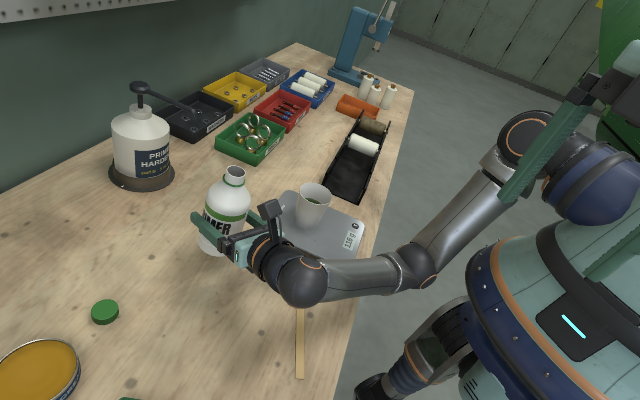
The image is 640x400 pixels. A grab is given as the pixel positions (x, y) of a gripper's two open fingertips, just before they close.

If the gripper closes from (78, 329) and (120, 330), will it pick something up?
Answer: No

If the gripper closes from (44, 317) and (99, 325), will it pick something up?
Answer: No

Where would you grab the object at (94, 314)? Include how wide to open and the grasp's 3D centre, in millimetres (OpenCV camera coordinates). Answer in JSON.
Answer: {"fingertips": [[82, 320], [127, 308]], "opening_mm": 59, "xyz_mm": [-330, 176, 534]}

